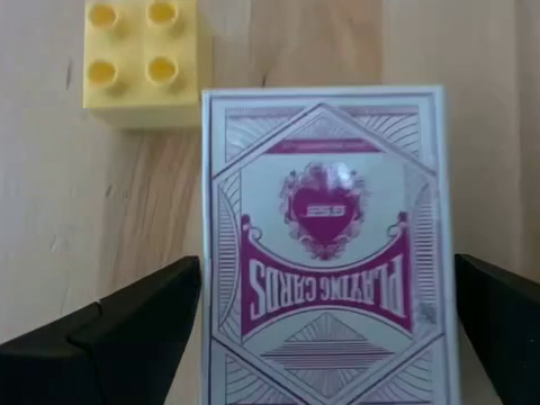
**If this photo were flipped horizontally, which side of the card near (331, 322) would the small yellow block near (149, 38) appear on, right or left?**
Right.

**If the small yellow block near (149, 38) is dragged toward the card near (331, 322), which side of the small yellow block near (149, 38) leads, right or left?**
Right.

